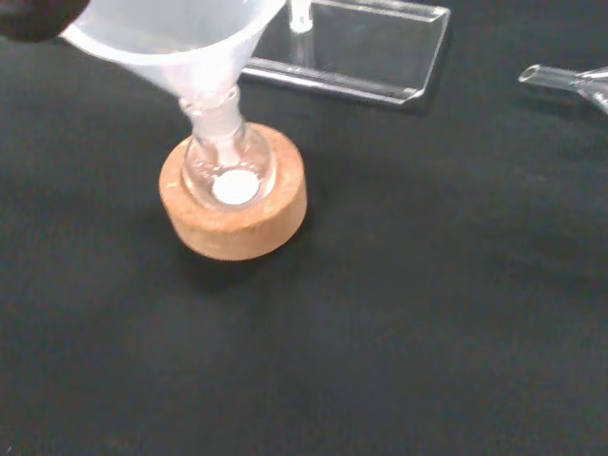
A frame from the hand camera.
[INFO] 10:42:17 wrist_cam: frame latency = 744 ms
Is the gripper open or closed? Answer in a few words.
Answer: Can't tell; jaws not clearly visible
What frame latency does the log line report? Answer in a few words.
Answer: 744 ms
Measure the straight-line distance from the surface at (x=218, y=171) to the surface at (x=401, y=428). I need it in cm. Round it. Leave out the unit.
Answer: 15
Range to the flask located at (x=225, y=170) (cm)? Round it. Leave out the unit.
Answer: 30
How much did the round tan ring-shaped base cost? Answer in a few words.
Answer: Can't tell from the photo
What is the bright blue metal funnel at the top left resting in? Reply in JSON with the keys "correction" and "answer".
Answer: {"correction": "The funnel is not bright blue metal; it is whitish, translucent and looks like plastic.", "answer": "the neck of a small glass flask"}
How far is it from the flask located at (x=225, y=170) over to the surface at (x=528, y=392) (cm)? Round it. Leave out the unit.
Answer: 18
